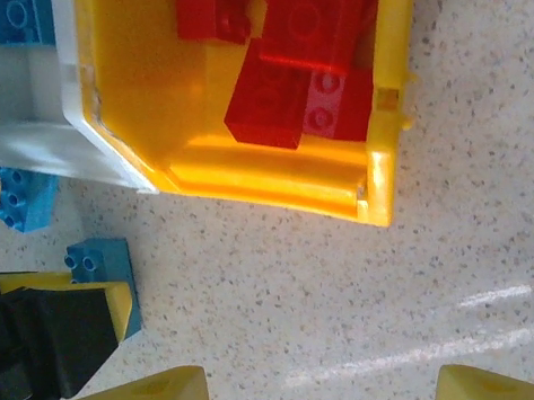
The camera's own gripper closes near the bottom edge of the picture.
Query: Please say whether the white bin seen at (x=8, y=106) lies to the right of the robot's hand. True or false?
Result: false
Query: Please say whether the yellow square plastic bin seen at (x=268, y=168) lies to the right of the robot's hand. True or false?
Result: false
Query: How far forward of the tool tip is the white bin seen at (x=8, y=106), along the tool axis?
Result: 18.5cm from the fingertips.
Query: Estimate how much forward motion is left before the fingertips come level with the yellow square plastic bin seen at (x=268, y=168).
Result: Approx. 12.1cm.
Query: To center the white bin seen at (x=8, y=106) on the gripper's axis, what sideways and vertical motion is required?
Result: It's 17.7cm left and 2.2cm up in the gripper's frame.
